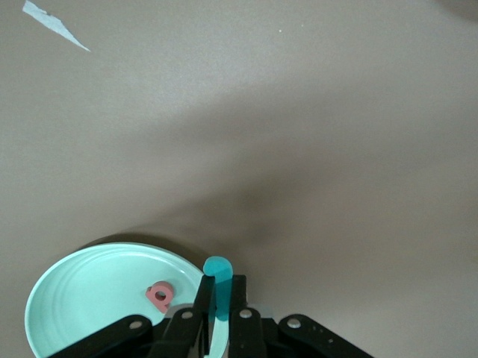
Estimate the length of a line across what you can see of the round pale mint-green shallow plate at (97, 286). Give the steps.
Real size ≈ 16.7 cm
Edge pixels: (25, 314), (192, 265)
Size in the image = sqrt((192 - 25)^2 + (314 - 265)^2) = 174 px
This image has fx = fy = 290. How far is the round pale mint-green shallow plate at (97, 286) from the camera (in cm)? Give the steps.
Depth = focal length * real size / size in the image = 290 * 16.7 / 174 = 27.8 cm
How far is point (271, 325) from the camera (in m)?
0.117
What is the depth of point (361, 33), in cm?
24.8
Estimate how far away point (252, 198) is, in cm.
28.4
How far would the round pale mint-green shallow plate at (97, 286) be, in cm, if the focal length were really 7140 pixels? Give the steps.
Depth = focal length * real size / size in the image = 7140 * 16.7 / 174 = 685.3 cm
